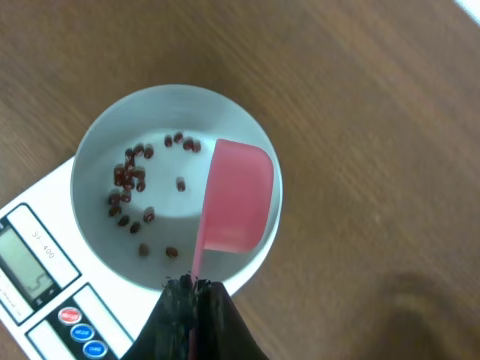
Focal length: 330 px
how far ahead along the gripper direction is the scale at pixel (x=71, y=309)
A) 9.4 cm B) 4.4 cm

A

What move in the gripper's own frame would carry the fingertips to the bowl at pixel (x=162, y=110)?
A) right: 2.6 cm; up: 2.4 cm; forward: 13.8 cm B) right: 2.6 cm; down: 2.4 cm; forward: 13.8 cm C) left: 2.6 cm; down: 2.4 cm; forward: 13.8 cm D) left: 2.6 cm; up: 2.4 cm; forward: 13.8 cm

D

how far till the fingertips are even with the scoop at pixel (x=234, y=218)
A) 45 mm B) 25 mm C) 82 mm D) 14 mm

B

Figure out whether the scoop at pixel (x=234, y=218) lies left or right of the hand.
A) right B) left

A

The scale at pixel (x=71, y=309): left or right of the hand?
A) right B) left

B

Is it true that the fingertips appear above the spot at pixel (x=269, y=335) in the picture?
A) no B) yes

B

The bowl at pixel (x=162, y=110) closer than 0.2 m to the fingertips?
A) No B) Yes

B

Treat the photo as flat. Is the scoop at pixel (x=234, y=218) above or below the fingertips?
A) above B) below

A

